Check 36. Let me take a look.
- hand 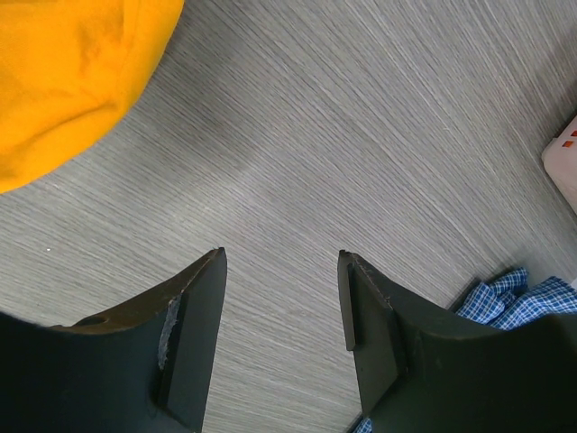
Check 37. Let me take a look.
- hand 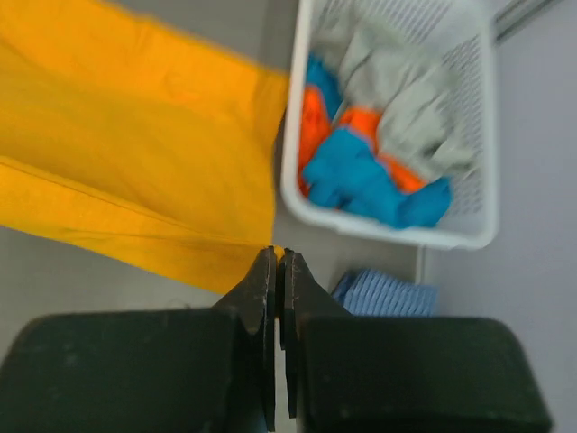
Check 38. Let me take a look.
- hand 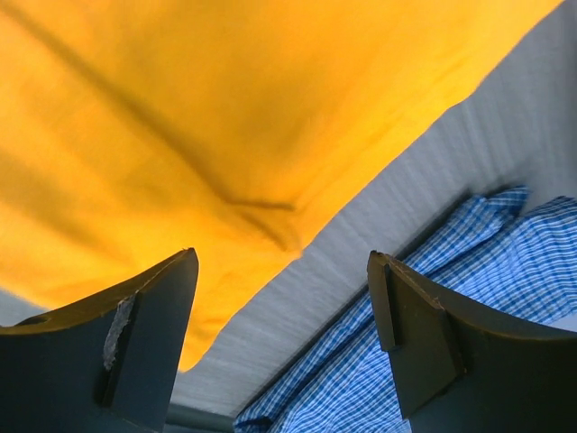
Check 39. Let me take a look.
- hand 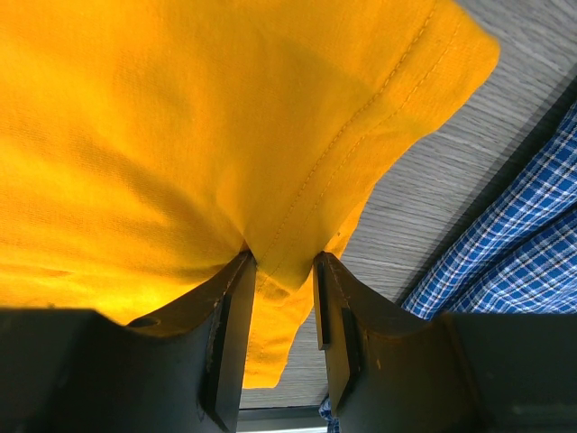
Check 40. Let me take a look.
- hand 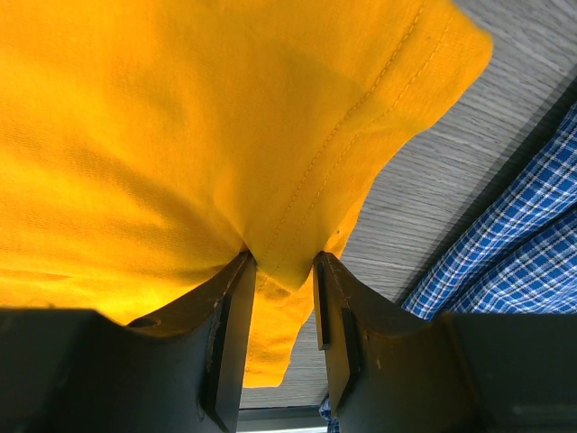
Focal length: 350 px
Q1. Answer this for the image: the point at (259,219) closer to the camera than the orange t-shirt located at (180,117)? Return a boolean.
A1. false

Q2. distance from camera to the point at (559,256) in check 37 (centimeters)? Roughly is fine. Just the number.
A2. 37

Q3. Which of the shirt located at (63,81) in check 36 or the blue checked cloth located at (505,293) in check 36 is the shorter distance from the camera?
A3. shirt

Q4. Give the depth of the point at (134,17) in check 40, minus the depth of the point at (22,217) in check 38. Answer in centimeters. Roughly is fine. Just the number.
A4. -6

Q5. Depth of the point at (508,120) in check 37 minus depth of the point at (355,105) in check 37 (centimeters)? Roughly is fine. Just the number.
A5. 10

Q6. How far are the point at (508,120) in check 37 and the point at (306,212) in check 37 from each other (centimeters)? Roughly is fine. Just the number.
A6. 33

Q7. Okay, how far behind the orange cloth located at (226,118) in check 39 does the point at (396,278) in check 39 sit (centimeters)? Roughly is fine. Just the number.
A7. 8

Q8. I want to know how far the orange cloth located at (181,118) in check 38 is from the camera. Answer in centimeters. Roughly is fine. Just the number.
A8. 15

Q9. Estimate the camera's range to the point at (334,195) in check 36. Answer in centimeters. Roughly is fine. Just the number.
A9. 26

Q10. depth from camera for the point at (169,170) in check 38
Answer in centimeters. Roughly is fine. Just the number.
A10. 16

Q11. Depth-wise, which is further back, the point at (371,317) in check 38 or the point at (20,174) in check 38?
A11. point at (371,317) in check 38

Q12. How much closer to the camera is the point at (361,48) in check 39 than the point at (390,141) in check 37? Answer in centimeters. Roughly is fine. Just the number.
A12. 25

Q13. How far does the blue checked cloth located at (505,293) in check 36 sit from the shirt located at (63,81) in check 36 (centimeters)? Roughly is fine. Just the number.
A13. 39

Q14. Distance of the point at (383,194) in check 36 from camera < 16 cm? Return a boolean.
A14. false

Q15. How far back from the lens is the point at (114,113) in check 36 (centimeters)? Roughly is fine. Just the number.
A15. 15

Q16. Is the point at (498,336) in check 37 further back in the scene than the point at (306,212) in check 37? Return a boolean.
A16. false

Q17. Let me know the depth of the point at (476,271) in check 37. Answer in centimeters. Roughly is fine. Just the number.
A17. 47

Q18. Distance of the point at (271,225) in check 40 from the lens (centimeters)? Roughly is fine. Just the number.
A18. 13

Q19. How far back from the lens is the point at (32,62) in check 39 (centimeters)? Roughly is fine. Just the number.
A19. 9

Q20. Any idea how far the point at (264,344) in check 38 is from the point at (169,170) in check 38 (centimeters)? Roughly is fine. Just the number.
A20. 16

